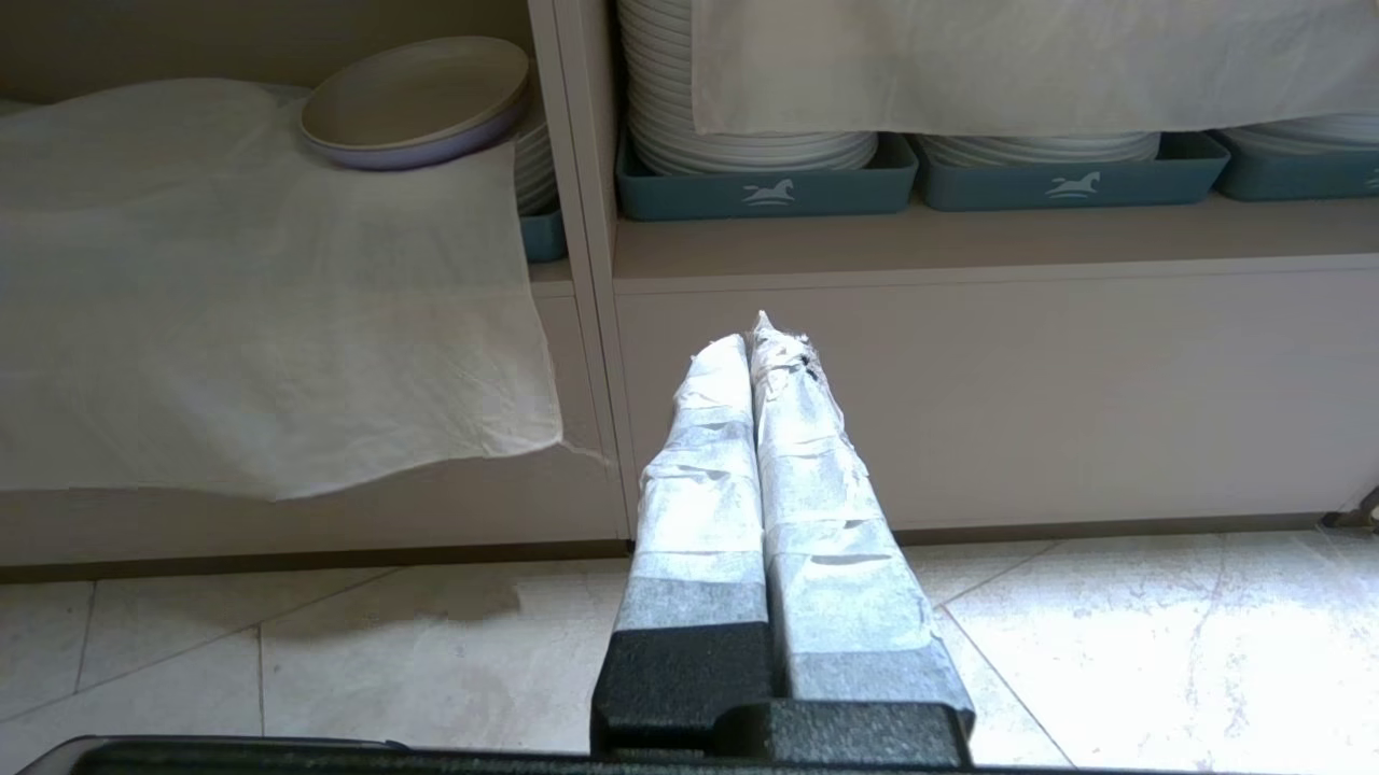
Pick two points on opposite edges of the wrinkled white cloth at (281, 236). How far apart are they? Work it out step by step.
Physical size ≈ 38.1 cm
Endpoints: (281, 89), (281, 498)
Apparent size = 498 − 89 = 409 px
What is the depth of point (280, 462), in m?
0.618
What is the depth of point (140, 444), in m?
0.621
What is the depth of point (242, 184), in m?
0.554
